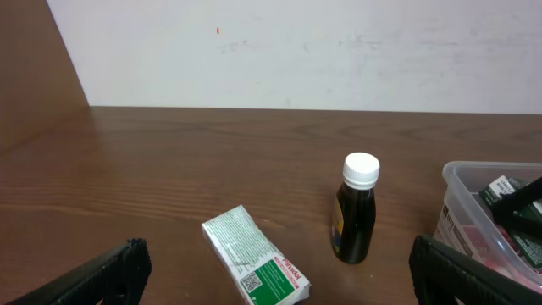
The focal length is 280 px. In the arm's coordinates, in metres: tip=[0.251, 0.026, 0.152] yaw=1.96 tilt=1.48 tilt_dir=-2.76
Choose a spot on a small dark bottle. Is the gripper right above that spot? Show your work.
Small dark bottle: pixel (354, 210)
Where the gripper would land: below the picture
Offset right in the picture ≈ 0.072 m
Offset up in the picture ≈ 0.117 m
Picture right, in the arm's axes = (cos(yaw), sin(yaw)) = (cos(1.96), sin(1.96)) = (-0.379, 0.925)
Picture up, in the arm's axes = (-sin(yaw), cos(yaw)) = (-0.925, -0.379)
Move = offset right × picture right + offset up × picture up = 0.072 × (-0.379, 0.925) + 0.117 × (-0.925, -0.379) = (-0.136, 0.022) m
Target = tip + move = (0.251, 0.026) + (-0.136, 0.022) = (0.115, 0.048) m
Distance to move = √((-0.136)² + 0.022²) = 0.138 m
Lined up (within 0.02 m)? 0.138 ≥ 0.02, so no
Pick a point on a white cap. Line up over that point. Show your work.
White cap: pixel (362, 164)
Where the gripper would land: below the picture
Offset right in the picture ≈ 0.075 m
Offset up in the picture ≈ 0.128 m
Picture right, in the arm's axes = (cos(yaw), sin(yaw)) = (cos(1.96), sin(1.96)) = (-0.379, 0.925)
Picture up, in the arm's axes = (-sin(yaw), cos(yaw)) = (-0.925, -0.379)
Move = offset right × picture right + offset up × picture up = 0.075 × (-0.379, 0.925) + 0.128 × (-0.925, -0.379) = (-0.147, 0.021) m
Target = tip + move = (0.251, 0.026) + (-0.147, 0.021) = (0.104, 0.047) m
Distance to move = √((-0.147)² + 0.021²) = 0.148 m
Lined up already (within 0.02 m)? 0.148 ≥ 0.02, so no
